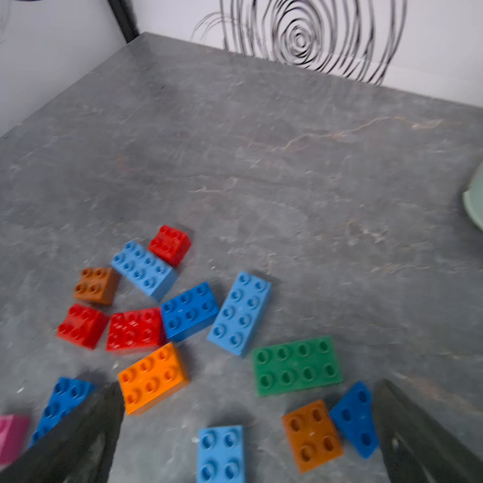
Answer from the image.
To slide the blue six-stud brick at (190, 312) away from the green brick at (300, 364), which way should I push it, right or left, from the camera's view? Format: JSON

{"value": "left"}

Would a gripper moving from the blue six-stud brick at (190, 312) to the green brick at (300, 364) need to go leftward in the frame? Format: JSON

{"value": "no"}

